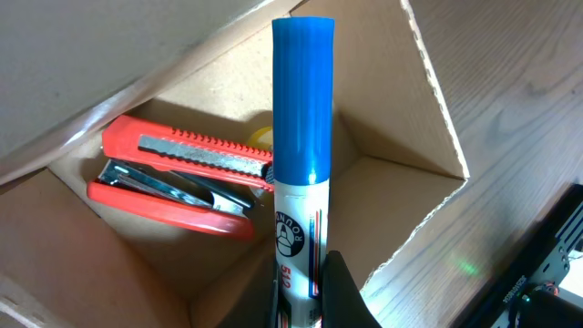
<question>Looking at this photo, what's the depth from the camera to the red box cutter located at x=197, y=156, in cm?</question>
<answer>17.2 cm</answer>
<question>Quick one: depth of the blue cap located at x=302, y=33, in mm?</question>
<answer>67 mm</answer>
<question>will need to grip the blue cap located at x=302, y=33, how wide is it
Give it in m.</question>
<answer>0.015 m</answer>
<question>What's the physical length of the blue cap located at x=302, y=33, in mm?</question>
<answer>39 mm</answer>
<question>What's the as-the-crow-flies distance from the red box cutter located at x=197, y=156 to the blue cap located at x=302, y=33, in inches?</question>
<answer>4.8 in</answer>
